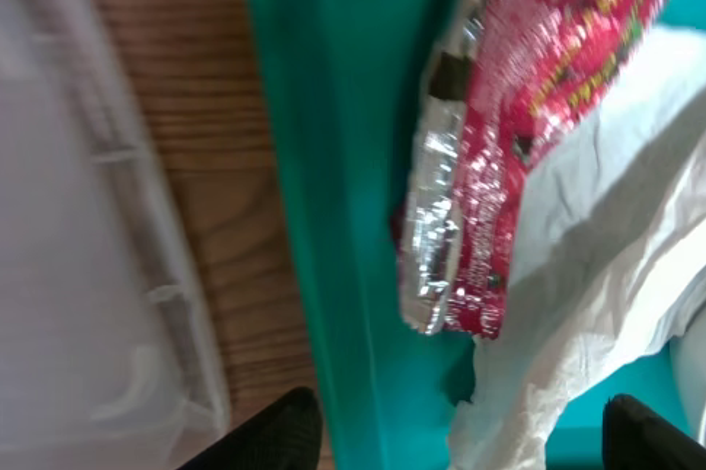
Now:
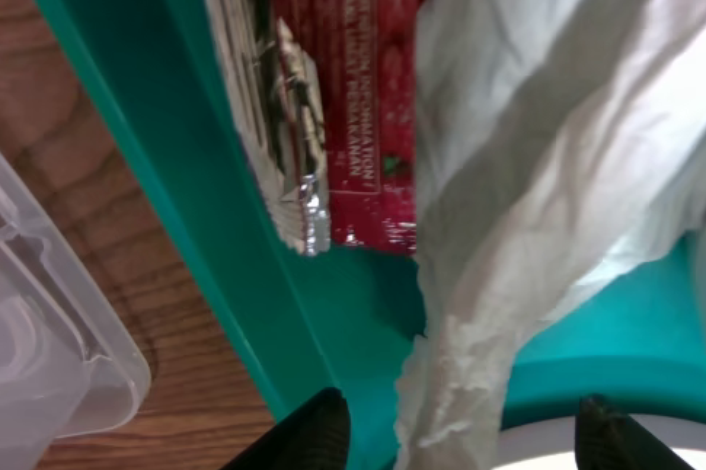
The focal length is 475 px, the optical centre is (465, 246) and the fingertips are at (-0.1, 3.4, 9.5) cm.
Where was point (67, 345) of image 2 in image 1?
[173, 388]
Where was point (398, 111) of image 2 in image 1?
[505, 247]
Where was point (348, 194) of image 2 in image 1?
[463, 295]
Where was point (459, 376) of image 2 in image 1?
[531, 426]
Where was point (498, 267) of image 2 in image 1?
[566, 352]
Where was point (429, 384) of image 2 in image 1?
[504, 433]
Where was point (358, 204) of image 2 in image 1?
[468, 303]
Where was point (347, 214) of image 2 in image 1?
[459, 309]
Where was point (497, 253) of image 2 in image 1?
[565, 344]
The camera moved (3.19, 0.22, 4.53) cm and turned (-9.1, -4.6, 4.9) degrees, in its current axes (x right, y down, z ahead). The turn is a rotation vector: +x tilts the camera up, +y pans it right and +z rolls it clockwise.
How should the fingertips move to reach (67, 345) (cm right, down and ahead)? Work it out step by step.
In image 1: (173, 388)
Lens distortion: small
Without the rotation = (173, 388) rotated by (9.1, 4.6, -4.9) degrees = (241, 325)
Disparity in x = 241 − 67 = 174 px
Pixels from centre = 241 − 465 = -224 px
Depth = (focal length × move right − pixels from centre × move ahead) / disparity = (475 × 3.19 − (-224) × 4.53) / 174 = (1515.25 − (-1014.72)) / 174 = 2529.97 / 174 = 14.5 cm
Right of the camera ≈ -12.3 cm
Down from the camera ≈ 3.1 cm
Offset = (right, down, depth) − fingertips = (-12.3, 3.1, 14.5) − (-0.1, 3.4, 9.5) = (-12.2, -0.3, 5.0) cm
Is that point where the fingertips would close? no
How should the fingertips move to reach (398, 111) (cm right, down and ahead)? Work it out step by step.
In image 1: (505, 247)
Lens distortion: small
Without the rotation = (505, 247) rotated by (9.1, 4.6, -4.9) degrees = (541, 165)
Disparity in x = 541 − 398 = 143 px
Pixels from centre = 541 − 465 = 76 px
Depth = (focal length × move right − pixels from centre × move ahead) / disparity = (475 × 3.19 − 76 × 4.53) / 143 = (1515.25 − 344.28) / 143 = 1170.97 / 143 = 8.2 cm
Right of the camera = (x − centre x) × depth / focal length = (398 − 465) × 8.2 / 475 = -1.2 cm
Down from the camera = (y − centre y) × depth / focal length = (111 − 246) × 8.2 / 475 = -2.3 cm
Offset = (right, down, depth) − fingertips = (-1.2, -2.3, 8.2) − (-0.1, 3.4, 9.5) = (-1.1, -5.7, -1.3) cm
Is that point where the fingertips would close? no
